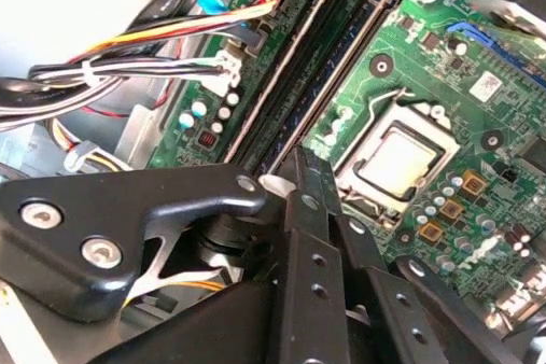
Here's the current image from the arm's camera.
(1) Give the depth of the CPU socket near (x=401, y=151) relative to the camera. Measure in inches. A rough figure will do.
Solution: 9in.
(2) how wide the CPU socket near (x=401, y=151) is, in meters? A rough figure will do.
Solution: 0.07m.
